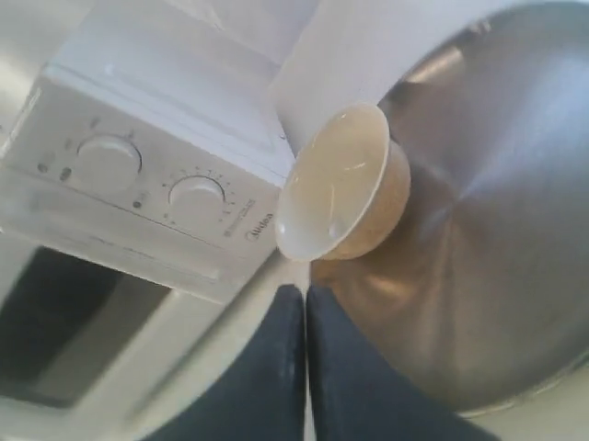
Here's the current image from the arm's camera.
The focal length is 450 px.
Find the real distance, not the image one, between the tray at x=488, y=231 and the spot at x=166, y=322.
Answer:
about 0.318 meters
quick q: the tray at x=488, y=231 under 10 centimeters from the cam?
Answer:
no
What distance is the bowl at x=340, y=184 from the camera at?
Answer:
about 0.366 meters
